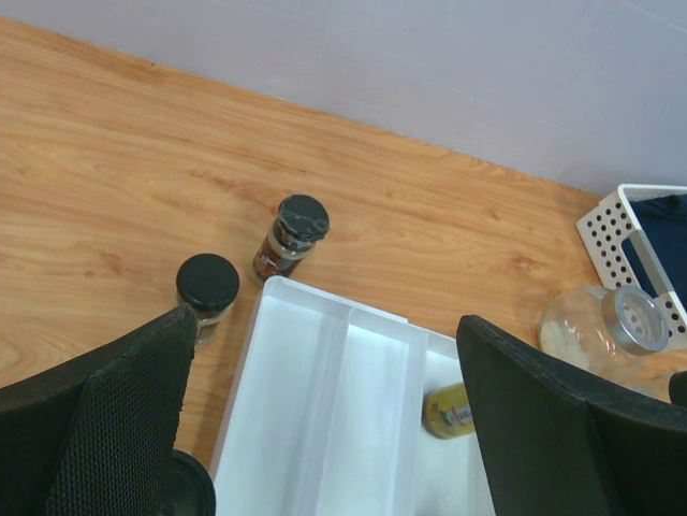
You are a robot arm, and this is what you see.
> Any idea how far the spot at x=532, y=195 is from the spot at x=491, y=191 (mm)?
75 mm or so.
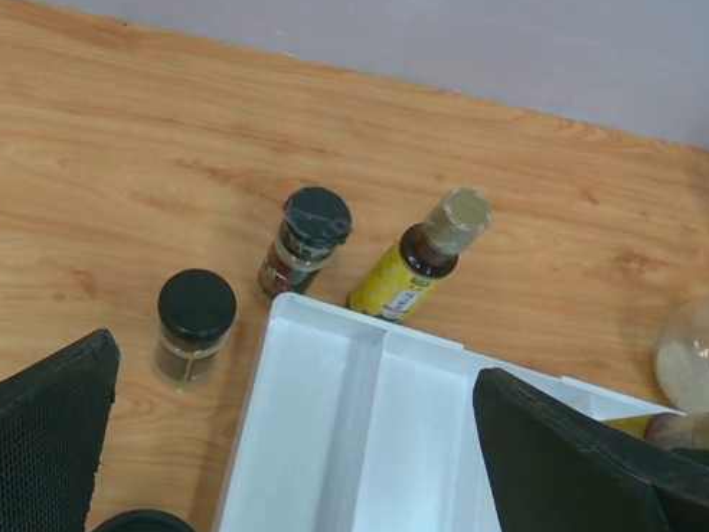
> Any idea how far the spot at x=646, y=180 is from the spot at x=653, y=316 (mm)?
145 mm or so.
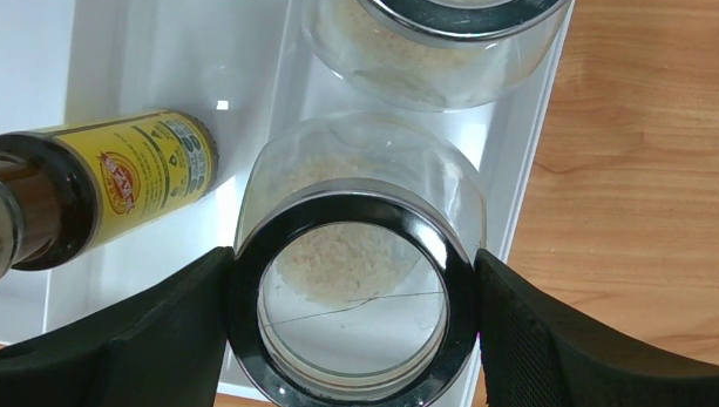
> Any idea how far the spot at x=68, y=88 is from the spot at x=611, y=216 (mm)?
247 mm or so.
